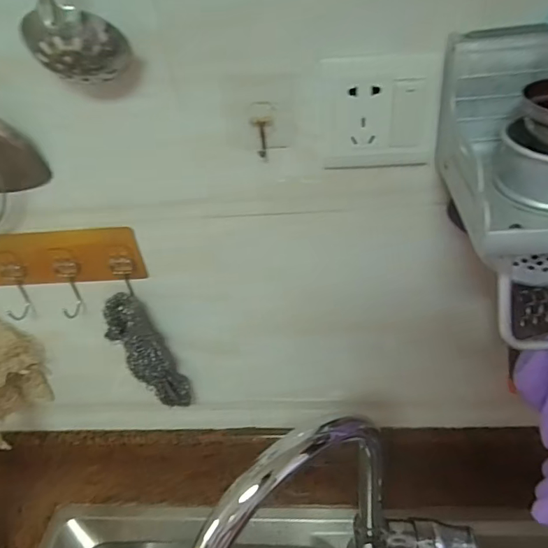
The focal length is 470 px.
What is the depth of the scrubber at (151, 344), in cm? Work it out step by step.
Endpoints: (114, 294), (182, 406)
True size ≈ 14.9 cm
Size in pixels = √((182 - 114)² + (406 - 294)²) = 131 px
Depth = focal length · true size / size in pixels = 470 · 14.9 / 131 = 53.5 cm
